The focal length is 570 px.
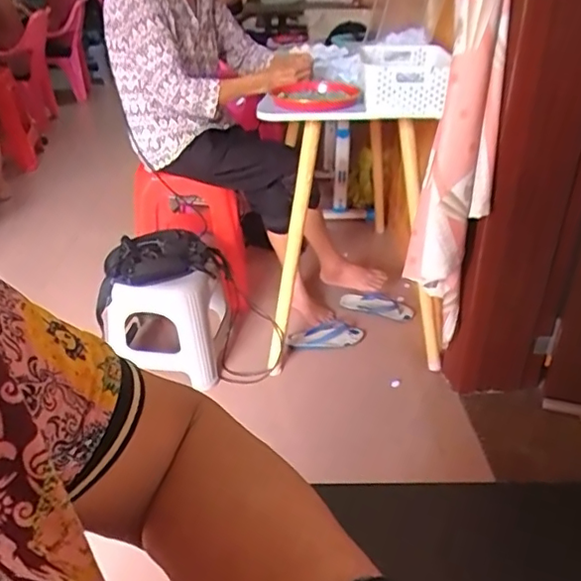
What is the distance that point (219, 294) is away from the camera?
5.687 ft

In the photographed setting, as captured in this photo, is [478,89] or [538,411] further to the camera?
[538,411]

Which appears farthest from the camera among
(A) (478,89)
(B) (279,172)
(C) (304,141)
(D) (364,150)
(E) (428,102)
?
(D) (364,150)

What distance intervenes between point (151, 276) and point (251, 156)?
0.447m

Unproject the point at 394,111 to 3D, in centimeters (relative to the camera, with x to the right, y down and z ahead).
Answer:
(23.7, -40.9, 130.8)

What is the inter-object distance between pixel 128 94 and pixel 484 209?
38.78 inches

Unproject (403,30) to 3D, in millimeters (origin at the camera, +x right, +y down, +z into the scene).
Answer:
(332, -767, 1685)

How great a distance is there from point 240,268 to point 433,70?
879 millimetres

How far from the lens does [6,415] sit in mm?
234

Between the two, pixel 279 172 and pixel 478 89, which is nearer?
pixel 478 89

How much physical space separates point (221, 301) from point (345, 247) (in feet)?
3.080

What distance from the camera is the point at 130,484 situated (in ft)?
1.056

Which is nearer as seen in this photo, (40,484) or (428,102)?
(40,484)

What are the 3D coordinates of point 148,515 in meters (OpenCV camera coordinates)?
(-0.080, 0.126, 0.322)

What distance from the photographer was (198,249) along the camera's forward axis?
1.553m

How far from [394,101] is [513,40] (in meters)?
0.268

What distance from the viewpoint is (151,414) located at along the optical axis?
0.331 meters

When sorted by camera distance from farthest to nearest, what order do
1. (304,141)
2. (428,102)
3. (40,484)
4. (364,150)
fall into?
(364,150)
(304,141)
(428,102)
(40,484)

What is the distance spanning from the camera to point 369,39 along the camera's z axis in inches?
68.59

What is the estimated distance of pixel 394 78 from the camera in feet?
4.038

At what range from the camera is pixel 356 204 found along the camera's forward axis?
258.7 cm

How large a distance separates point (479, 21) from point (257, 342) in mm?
997

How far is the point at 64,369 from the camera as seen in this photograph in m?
0.272
